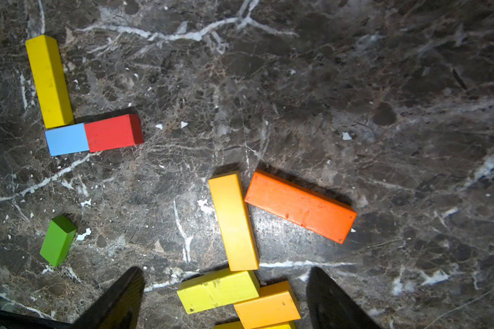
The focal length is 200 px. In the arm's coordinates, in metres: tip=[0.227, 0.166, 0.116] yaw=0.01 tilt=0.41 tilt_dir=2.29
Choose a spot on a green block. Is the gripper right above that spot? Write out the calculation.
Green block: pixel (61, 231)
Where the gripper would land: (252, 202)
Gap right in the picture ≈ -0.237 m
Gap up in the picture ≈ -0.060 m
Picture right, in the arm's axes = (cos(yaw), sin(yaw)) = (cos(0.01), sin(0.01)) = (1.000, 0.010)
Picture up, in the arm's axes = (-sin(yaw), cos(yaw)) = (-0.010, 1.000)
Move = gap right × picture right + gap up × picture up = -0.237 × (1.000, 0.010) + (-0.060) × (-0.010, 1.000) = (-0.236, -0.062) m
Goal = tip + move = (0.227, 0.166) + (-0.236, -0.062) = (-0.009, 0.104) m
Length of the move = √((-0.236)² + (-0.062)²) = 0.244 m
Lined up (within 0.02 m)? 0.244 ≥ 0.02, so no
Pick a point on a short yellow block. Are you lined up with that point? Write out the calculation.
Short yellow block: pixel (223, 287)
Where the gripper would land: (252, 202)
Gap right in the picture ≈ -0.028 m
Gap up in the picture ≈ -0.087 m
Picture right, in the arm's axes = (cos(yaw), sin(yaw)) = (cos(0.01), sin(0.01)) = (1.000, 0.010)
Picture up, in the arm's axes = (-sin(yaw), cos(yaw)) = (-0.010, 1.000)
Move = gap right × picture right + gap up × picture up = -0.028 × (1.000, 0.010) + (-0.087) × (-0.010, 1.000) = (-0.027, -0.087) m
Goal = tip + move = (0.227, 0.166) + (-0.027, -0.087) = (0.200, 0.079) m
Length of the move = √((-0.027)² + (-0.087)²) = 0.091 m
Lined up (within 0.02 m)? 0.091 ≥ 0.02, so no
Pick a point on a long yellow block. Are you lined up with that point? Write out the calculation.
Long yellow block: pixel (45, 63)
Where the gripper would land: (252, 202)
Gap right in the picture ≈ -0.225 m
Gap up in the picture ≈ 0.125 m
Picture right, in the arm's axes = (cos(yaw), sin(yaw)) = (cos(0.01), sin(0.01)) = (1.000, 0.010)
Picture up, in the arm's axes = (-sin(yaw), cos(yaw)) = (-0.010, 1.000)
Move = gap right × picture right + gap up × picture up = -0.225 × (1.000, 0.010) + 0.125 × (-0.010, 1.000) = (-0.226, 0.123) m
Goal = tip + move = (0.227, 0.166) + (-0.226, 0.123) = (0.001, 0.289) m
Length of the move = √((-0.226)² + 0.123²) = 0.257 m
Lined up (within 0.02 m)? 0.257 ≥ 0.02, so no
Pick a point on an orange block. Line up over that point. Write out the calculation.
Orange block: pixel (314, 211)
Where the gripper would land: (252, 202)
Gap right in the picture ≈ 0.052 m
Gap up in the picture ≈ -0.002 m
Picture right, in the arm's axes = (cos(yaw), sin(yaw)) = (cos(0.01), sin(0.01)) = (1.000, 0.010)
Picture up, in the arm's axes = (-sin(yaw), cos(yaw)) = (-0.010, 1.000)
Move = gap right × picture right + gap up × picture up = 0.052 × (1.000, 0.010) + (-0.002) × (-0.010, 1.000) = (0.052, -0.001) m
Goal = tip + move = (0.227, 0.166) + (0.052, -0.001) = (0.279, 0.165) m
Length of the move = √(0.052² + (-0.001)²) = 0.052 m
Lined up before the move (within 0.02 m)? 0.052 ≥ 0.02, so no
